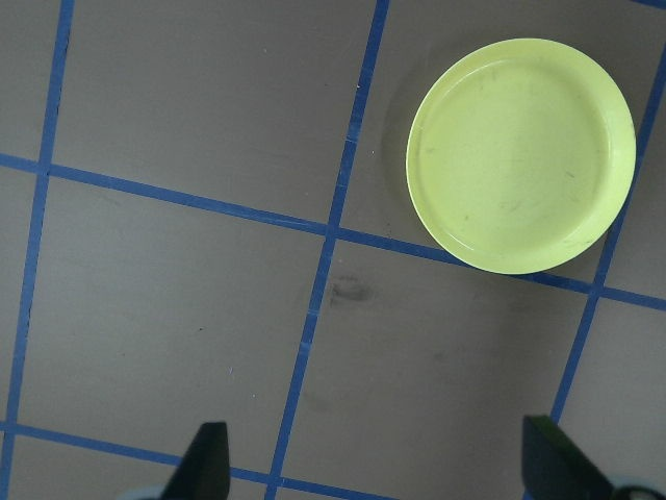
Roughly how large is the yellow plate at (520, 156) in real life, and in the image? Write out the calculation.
True size ≈ 18.6 cm
Edges: (520, 39), (520, 273)
Size in pixels = 273 - 39 = 234 px
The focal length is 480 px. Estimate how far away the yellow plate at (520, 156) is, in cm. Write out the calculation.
Distance = focal length · true size / size in pixels = 480 · 18.6 / 234 = 38.2 cm
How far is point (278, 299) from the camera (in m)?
0.420
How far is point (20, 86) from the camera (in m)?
0.386
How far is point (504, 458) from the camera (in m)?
0.450
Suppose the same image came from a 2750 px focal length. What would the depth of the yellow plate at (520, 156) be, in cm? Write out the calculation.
Distance = focal length · true size / size in pixels = 2750 · 18.6 / 234 = 218.6 cm
